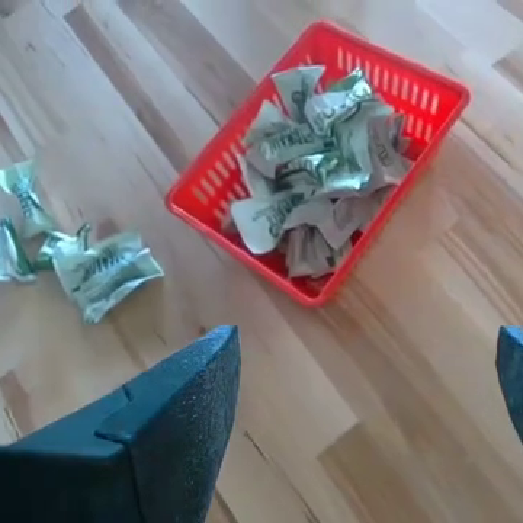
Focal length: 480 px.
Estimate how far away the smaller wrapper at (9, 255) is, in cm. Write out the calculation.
True span ≈ 4.4 cm
Edge pixels: (9, 220), (9, 281)
Span in pixels = 281 - 220 = 61 px
Distance = focal length · true span / span in pixels = 480 · 4.4 / 61 = 34.6 cm
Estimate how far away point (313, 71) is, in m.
0.28
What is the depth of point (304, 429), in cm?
27.7
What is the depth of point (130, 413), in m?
0.07
